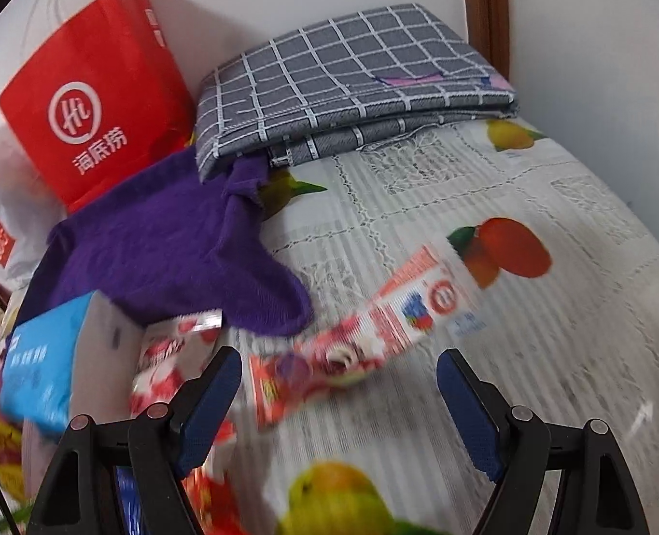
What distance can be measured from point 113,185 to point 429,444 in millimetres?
425

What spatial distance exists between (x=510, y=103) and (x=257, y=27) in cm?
33.6

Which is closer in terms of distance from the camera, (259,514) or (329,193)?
(259,514)

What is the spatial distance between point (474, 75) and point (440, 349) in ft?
0.963

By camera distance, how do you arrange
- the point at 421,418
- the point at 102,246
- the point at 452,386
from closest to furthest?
1. the point at 452,386
2. the point at 421,418
3. the point at 102,246

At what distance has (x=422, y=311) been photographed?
0.390ft

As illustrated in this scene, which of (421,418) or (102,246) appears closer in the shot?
(421,418)

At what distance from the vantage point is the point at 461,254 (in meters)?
0.164

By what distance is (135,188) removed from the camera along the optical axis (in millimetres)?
299

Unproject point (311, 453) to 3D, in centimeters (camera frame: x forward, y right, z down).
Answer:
(11.7, -0.9, 8.5)

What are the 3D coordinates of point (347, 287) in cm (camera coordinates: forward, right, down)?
(17.0, 1.0, 1.2)

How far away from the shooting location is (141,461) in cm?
4.8

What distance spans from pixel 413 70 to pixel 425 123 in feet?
0.275

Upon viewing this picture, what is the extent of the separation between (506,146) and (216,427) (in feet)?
0.973

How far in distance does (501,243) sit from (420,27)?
0.329 m

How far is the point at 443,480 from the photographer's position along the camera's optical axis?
9.5 cm

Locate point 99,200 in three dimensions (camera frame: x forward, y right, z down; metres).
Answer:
(0.299, -0.304, -0.089)

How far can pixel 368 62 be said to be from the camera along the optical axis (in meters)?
0.285

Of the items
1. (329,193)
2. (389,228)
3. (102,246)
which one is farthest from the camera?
(102,246)

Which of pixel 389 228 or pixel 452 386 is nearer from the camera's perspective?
pixel 452 386

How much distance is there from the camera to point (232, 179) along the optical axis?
8.11 inches

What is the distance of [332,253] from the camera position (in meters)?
0.188

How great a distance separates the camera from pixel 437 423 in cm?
11.3
